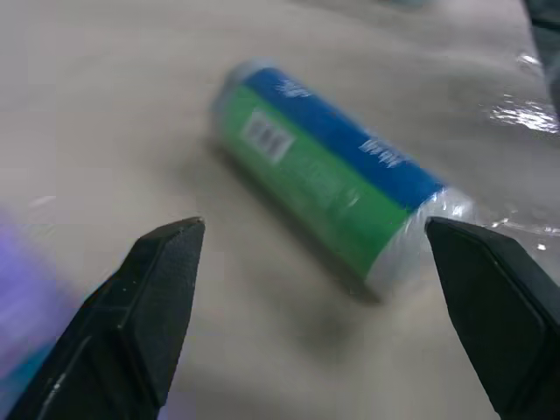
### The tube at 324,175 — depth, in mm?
154

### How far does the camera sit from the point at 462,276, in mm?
82

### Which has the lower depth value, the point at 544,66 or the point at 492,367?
point at 492,367

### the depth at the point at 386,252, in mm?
136

